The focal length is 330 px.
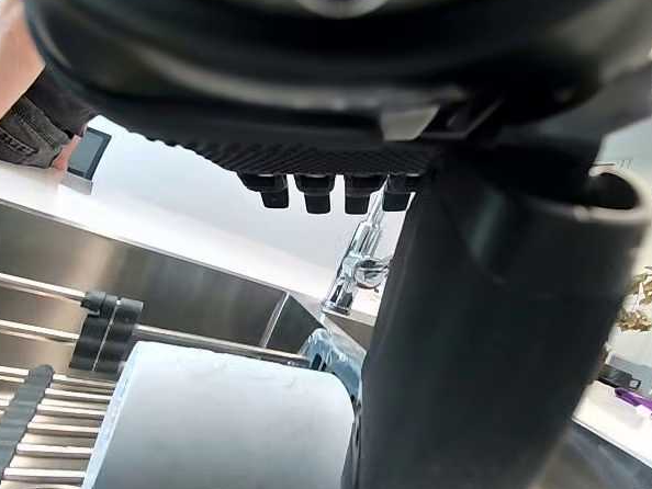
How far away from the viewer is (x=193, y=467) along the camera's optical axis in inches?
4.43

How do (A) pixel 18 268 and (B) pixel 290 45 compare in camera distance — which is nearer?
(B) pixel 290 45

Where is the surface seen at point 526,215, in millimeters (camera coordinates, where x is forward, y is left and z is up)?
(42, -26, 4)

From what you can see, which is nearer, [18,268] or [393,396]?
[393,396]

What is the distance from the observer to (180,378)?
4.99 inches

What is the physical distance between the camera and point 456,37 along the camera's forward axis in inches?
1.56

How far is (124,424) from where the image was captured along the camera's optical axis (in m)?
0.109

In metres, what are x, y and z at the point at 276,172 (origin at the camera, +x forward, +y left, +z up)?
(0.087, 0.013, 0.019)

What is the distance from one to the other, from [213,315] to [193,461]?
1.084 ft

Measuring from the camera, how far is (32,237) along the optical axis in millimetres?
324

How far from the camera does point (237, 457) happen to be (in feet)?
0.394

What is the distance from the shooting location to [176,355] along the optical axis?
133mm

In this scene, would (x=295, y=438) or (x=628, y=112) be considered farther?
(x=295, y=438)

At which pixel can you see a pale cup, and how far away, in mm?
(218, 435), 120 mm

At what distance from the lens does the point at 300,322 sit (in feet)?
1.381

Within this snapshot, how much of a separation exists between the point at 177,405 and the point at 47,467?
82 millimetres

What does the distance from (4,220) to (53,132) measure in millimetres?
440
